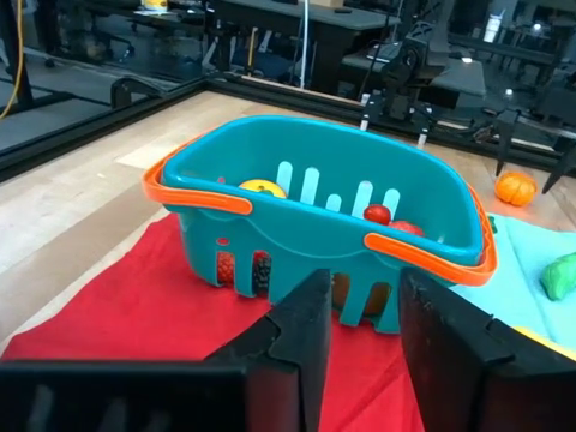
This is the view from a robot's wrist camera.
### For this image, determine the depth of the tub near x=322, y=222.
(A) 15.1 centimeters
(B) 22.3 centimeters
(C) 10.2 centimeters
(B) 22.3 centimeters

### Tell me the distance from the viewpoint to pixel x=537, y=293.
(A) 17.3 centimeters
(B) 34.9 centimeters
(B) 34.9 centimeters

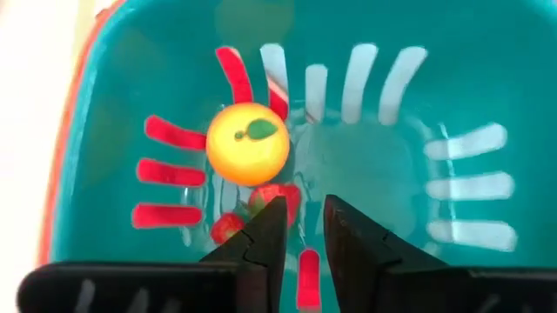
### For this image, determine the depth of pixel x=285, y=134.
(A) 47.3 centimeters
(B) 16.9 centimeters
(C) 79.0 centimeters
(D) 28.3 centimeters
(B) 16.9 centimeters

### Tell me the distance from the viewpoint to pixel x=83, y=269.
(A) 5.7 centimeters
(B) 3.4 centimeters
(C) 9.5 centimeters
(B) 3.4 centimeters

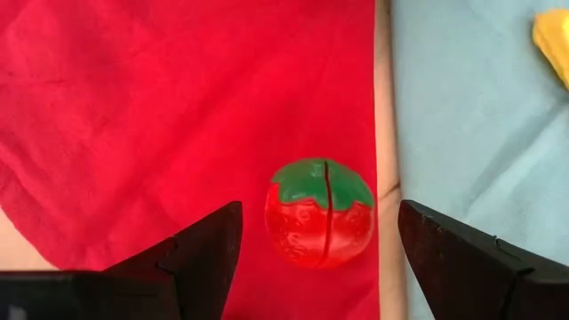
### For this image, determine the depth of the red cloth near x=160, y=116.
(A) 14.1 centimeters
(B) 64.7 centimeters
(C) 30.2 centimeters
(A) 14.1 centimeters

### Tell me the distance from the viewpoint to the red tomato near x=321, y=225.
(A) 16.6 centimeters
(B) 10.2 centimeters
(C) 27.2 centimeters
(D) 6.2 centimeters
(B) 10.2 centimeters

